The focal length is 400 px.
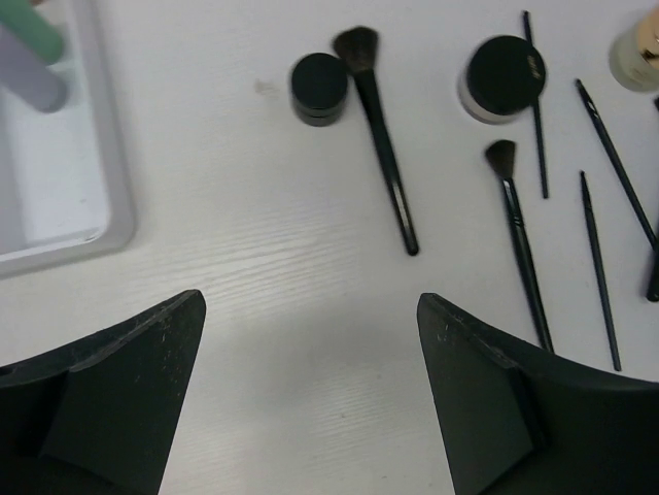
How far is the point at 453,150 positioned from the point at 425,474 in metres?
0.251

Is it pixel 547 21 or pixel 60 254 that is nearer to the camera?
pixel 60 254

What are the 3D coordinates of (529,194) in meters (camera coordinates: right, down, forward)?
(0.165, -0.048, 0.323)

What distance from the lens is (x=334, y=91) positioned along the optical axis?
29.3 cm

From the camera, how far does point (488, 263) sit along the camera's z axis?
31.5 cm

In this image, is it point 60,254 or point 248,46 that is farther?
point 248,46

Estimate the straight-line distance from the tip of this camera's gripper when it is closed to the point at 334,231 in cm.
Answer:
16.7

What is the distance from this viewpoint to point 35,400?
2.57 inches

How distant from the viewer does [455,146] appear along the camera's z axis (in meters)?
0.324

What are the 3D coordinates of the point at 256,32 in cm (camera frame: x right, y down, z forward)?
(-5.6, -18.1, 32.7)

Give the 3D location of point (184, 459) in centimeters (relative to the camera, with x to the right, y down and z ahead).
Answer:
(-10.3, 14.9, 29.1)

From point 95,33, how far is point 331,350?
30.7 cm

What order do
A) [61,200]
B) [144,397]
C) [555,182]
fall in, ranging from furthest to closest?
[555,182]
[61,200]
[144,397]

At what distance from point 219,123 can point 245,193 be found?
6.1 centimetres

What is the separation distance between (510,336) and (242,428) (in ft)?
0.814

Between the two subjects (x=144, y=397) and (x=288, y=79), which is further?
(x=288, y=79)

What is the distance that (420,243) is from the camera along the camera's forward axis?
315 millimetres

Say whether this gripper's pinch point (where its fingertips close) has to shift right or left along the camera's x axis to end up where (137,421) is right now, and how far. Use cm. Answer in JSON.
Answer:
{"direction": "left", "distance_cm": 4.2}

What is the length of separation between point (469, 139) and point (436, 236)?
85mm

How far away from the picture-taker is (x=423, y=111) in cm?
32.6

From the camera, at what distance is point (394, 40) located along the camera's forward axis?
33.1 centimetres

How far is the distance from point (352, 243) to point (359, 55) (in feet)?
0.498

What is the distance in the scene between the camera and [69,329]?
297mm

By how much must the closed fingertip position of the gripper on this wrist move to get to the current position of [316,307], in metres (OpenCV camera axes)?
(-0.001, 0.023, 0.157)

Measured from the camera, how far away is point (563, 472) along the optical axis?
0.207ft

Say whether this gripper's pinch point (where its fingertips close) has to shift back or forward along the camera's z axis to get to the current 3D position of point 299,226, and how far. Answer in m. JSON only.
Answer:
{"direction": "forward", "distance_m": 0.163}

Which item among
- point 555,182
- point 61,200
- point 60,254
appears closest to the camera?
point 60,254
